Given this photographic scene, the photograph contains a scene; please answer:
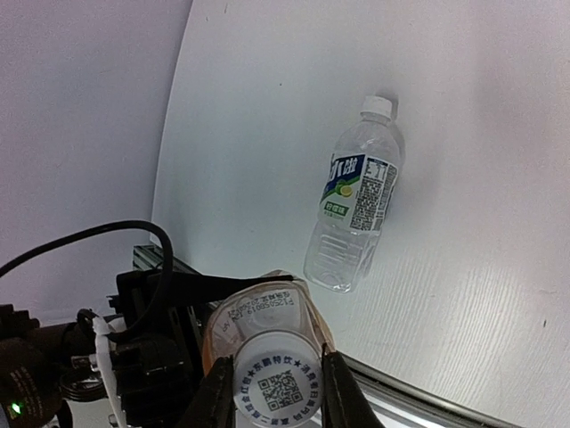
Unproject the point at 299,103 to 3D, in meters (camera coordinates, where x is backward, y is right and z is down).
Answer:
(-0.395, 0.028, -0.149)

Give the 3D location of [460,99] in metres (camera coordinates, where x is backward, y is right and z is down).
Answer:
(-0.260, 0.185, -0.118)

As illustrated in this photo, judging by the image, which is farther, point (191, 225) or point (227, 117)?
point (191, 225)

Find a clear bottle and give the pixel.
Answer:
[354, 206]

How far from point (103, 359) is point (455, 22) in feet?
1.316

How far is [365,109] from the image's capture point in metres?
0.287

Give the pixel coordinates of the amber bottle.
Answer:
(258, 314)

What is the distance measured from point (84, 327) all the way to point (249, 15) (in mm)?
528

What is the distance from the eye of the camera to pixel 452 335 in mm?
265

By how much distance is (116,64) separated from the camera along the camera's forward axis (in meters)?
0.539

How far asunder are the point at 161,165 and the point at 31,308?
1.451ft

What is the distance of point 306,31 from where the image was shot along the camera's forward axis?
38.5 centimetres

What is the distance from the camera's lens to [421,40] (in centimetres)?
28.1

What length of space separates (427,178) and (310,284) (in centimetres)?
19.4

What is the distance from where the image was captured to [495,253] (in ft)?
0.792

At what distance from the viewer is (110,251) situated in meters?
0.625

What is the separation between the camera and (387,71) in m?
0.312

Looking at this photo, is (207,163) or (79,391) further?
(207,163)

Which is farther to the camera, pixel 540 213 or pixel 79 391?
pixel 540 213

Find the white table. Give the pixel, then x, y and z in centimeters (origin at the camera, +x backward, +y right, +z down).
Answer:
(472, 170), at (-25.6, 18.9, -4.3)
